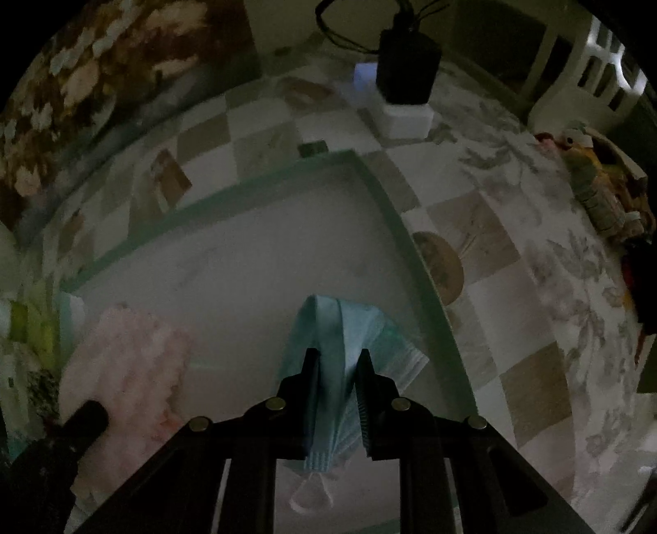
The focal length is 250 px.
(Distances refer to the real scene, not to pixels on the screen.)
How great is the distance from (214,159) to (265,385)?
20.5 cm

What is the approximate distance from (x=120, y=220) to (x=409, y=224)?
283mm

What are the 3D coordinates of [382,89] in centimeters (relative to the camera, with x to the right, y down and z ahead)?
(4.6, -18.5, 17.9)

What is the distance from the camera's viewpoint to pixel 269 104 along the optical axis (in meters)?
0.222

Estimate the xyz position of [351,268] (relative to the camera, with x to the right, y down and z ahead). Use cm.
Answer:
(1.2, -1.3, 16.3)

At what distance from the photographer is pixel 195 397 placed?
0.143m

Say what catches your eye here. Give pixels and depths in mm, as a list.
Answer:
- blue face mask [341,325]: 123 mm

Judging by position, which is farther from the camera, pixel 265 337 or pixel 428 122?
pixel 428 122

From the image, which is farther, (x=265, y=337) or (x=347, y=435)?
(x=265, y=337)

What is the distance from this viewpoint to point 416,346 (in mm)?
147

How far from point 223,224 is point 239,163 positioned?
0.066 meters

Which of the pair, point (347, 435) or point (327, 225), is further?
point (327, 225)

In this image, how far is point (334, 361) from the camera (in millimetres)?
116

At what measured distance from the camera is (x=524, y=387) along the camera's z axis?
0.138m

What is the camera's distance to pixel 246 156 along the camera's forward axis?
0.652 feet

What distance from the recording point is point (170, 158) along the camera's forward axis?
20.8 centimetres

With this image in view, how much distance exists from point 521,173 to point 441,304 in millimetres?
201

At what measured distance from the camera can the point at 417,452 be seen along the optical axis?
5.7 cm
